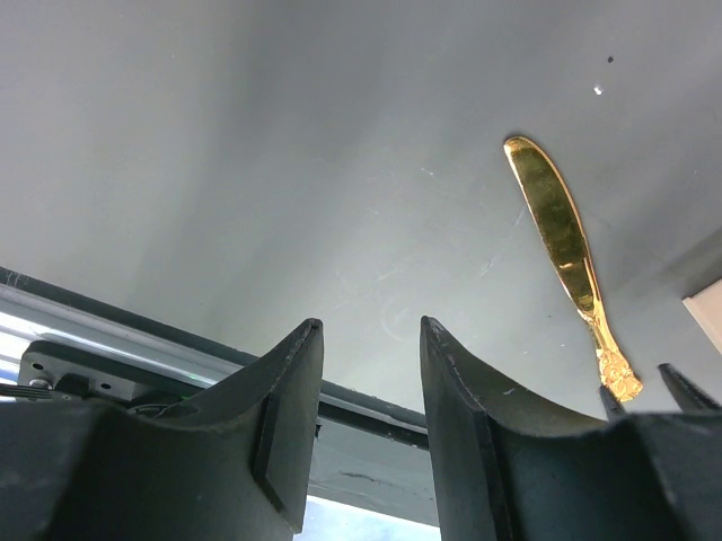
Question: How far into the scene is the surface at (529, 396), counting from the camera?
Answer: 3.2 inches

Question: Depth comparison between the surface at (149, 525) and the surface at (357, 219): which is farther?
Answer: the surface at (357, 219)

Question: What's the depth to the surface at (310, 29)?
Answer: 6.3 inches

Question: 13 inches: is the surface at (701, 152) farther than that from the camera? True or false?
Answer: false

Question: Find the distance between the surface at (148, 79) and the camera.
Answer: 6.7 inches

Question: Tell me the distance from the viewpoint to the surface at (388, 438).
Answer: 13.7 inches

